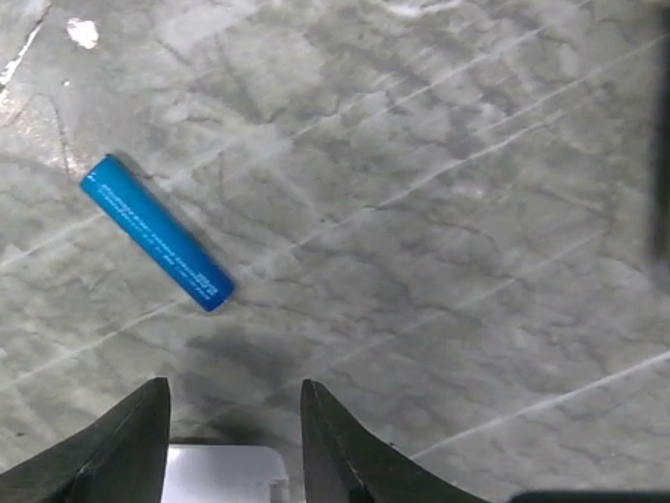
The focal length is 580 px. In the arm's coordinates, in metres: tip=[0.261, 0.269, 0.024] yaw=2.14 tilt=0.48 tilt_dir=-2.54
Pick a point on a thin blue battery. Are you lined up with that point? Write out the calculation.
Thin blue battery: at (113, 187)
Where the gripper would land: (235, 371)
Offset right in the image: about -0.026 m
Offset up in the image: about 0.051 m
Image right, in the arm's axes = (cos(yaw), sin(yaw)) = (cos(2.14), sin(2.14)) = (-0.539, 0.842)
Image up, in the arm's axes = (-sin(yaw), cos(yaw)) = (-0.842, -0.539)
Move = offset right * image right + offset up * image up = -0.026 * (-0.539, 0.842) + 0.051 * (-0.842, -0.539) = (-0.029, -0.049) m
New position = tip + move = (0.261, 0.269) + (-0.029, -0.049) = (0.232, 0.220) m
Length of the move = sqrt((-0.029)^2 + (-0.049)^2) = 0.057 m
Lined up (within 0.02 m)? 0.057 >= 0.02, so no
